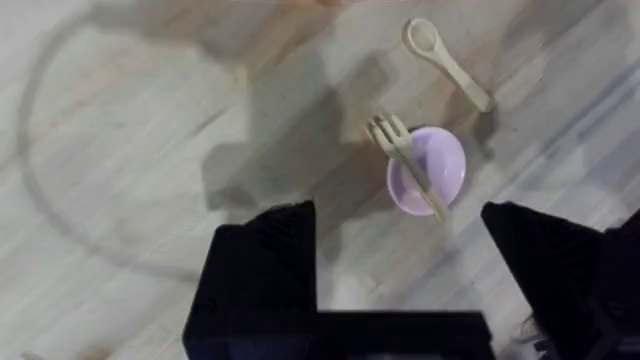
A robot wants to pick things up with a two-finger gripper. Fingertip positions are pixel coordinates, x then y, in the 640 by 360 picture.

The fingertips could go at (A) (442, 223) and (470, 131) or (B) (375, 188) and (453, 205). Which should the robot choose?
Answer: B

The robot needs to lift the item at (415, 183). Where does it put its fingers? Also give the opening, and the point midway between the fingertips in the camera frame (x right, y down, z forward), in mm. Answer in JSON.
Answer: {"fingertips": [[399, 215], [429, 118]], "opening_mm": 90, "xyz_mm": [86, -14, 326]}

